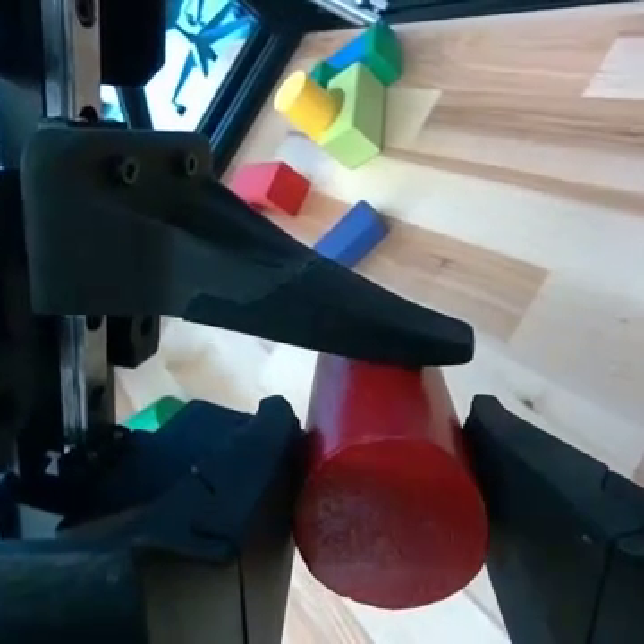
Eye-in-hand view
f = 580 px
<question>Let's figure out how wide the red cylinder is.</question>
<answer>2.5 cm.</answer>
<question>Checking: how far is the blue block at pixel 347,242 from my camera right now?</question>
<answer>34.2 cm.</answer>
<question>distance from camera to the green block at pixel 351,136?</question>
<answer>36.9 cm.</answer>
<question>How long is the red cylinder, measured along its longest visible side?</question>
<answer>3.9 cm.</answer>
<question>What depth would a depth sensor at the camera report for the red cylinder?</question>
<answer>8.5 cm.</answer>
